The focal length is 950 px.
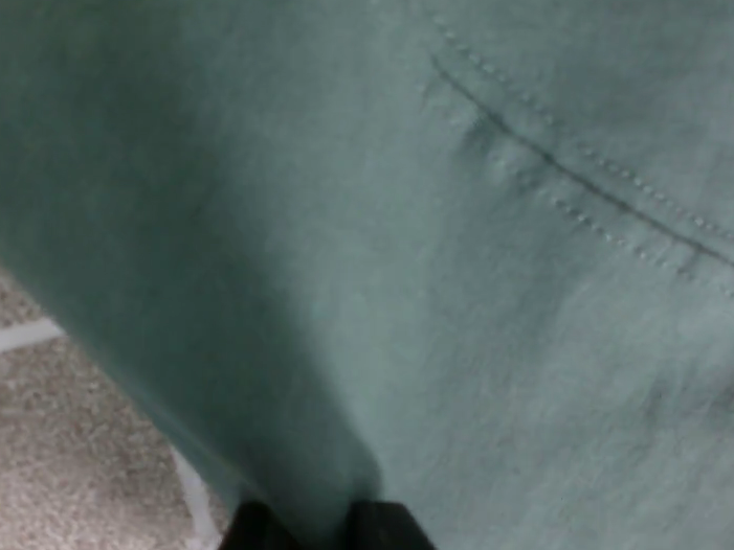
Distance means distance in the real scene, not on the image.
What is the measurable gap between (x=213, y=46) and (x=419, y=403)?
5.6 centimetres

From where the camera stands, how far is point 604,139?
0.433ft

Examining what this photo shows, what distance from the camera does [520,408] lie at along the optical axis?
137 millimetres

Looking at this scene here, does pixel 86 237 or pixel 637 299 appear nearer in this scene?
pixel 86 237

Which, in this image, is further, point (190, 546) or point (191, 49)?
point (190, 546)

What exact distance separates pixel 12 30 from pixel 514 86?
62 millimetres

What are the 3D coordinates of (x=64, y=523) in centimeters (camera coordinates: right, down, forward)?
(-4.2, 3.5, 12.8)

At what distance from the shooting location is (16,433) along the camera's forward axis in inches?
4.82

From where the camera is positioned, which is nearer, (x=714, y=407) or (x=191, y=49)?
(x=191, y=49)

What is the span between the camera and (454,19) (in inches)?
4.79

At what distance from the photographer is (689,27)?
0.130 metres

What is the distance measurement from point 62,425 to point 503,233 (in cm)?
6.5

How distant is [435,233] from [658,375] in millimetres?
41

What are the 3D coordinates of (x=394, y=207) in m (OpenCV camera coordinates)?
(0.003, -0.009, 0.124)

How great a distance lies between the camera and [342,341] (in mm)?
125

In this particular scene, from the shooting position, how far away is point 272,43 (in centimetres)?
11.2

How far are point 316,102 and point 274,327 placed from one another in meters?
0.028

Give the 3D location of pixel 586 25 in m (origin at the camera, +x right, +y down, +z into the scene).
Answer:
(0.028, -0.032, 0.127)

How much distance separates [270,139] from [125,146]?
1.7 cm

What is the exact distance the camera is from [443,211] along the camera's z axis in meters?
0.127

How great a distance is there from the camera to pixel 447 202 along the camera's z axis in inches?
5.00
